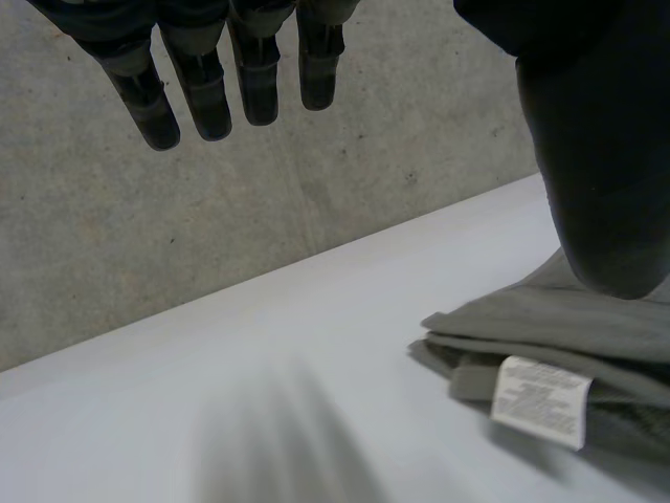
**Question:** What's the camera-distance offset of the surface at 232,226 beyond the surface at 533,473? No need to be exact.
**Answer:** approximately 469 mm

